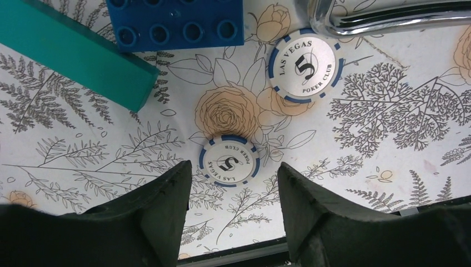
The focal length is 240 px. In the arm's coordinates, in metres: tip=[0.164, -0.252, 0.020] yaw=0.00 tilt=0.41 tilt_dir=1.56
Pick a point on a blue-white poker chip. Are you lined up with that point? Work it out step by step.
Blue-white poker chip: at (229, 158)
Spot straight below the gripper: (233, 158)
Offset right in the picture ≈ -0.003 m
Offset up in the picture ≈ 0.000 m
Picture right, in the arm's axes = (cos(yaw), sin(yaw)) = (cos(0.00), sin(0.00)) = (1.000, 0.000)
Picture up, in the arm's axes = (-sin(yaw), cos(yaw)) = (0.000, 1.000)
Move = offset right × picture right + offset up × picture up = -0.003 × (1.000, 0.000) + 0.000 × (0.000, 1.000) = (-0.003, 0.000) m
New position = tip + move = (0.164, -0.252) + (-0.003, 0.000) = (0.161, -0.252) m
Distance to move = √((-0.003)² + 0.000²) = 0.003 m
Lined up (within 0.02 m)? 0.003 < 0.02, so yes
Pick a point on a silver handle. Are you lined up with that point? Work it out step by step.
Silver handle: at (437, 14)
Spot straight below the gripper: (233, 158)
Offset right in the picture ≈ 0.095 m
Offset up in the picture ≈ 0.085 m
Picture right, in the arm's axes = (cos(yaw), sin(yaw)) = (cos(0.00), sin(0.00)) = (1.000, 0.000)
Picture up, in the arm's axes = (-sin(yaw), cos(yaw)) = (0.000, 1.000)
Move = offset right × picture right + offset up × picture up = 0.095 × (1.000, 0.000) + 0.085 × (0.000, 1.000) = (0.095, 0.085) m
New position = tip + move = (0.164, -0.252) + (0.095, 0.085) = (0.259, -0.167) m
Distance to move = √(0.095² + 0.085²) = 0.127 m
Lined up (within 0.02 m)? 0.127 ≥ 0.02, so no
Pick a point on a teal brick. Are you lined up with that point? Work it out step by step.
Teal brick: at (40, 33)
Spot straight below the gripper: (233, 158)
Offset right in the picture ≈ -0.092 m
Offset up in the picture ≈ 0.077 m
Picture right, in the arm's axes = (cos(yaw), sin(yaw)) = (cos(0.00), sin(0.00)) = (1.000, 0.000)
Picture up, in the arm's axes = (-sin(yaw), cos(yaw)) = (0.000, 1.000)
Move = offset right × picture right + offset up × picture up = -0.092 × (1.000, 0.000) + 0.077 × (0.000, 1.000) = (-0.092, 0.077) m
New position = tip + move = (0.164, -0.252) + (-0.092, 0.077) = (0.072, -0.175) m
Distance to move = √((-0.092)² + 0.077²) = 0.120 m
Lined up (within 0.02 m)? 0.120 ≥ 0.02, so no
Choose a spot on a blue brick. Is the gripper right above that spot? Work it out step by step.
Blue brick: at (158, 25)
Spot straight below the gripper: (233, 158)
Offset right in the picture ≈ -0.035 m
Offset up in the picture ≈ 0.081 m
Picture right, in the arm's axes = (cos(yaw), sin(yaw)) = (cos(0.00), sin(0.00)) = (1.000, 0.000)
Picture up, in the arm's axes = (-sin(yaw), cos(yaw)) = (0.000, 1.000)
Move = offset right × picture right + offset up × picture up = -0.035 × (1.000, 0.000) + 0.081 × (0.000, 1.000) = (-0.035, 0.081) m
New position = tip + move = (0.164, -0.252) + (-0.035, 0.081) = (0.129, -0.171) m
Distance to move = √((-0.035)² + 0.081²) = 0.088 m
Lined up (within 0.02 m)? 0.088 ≥ 0.02, so no
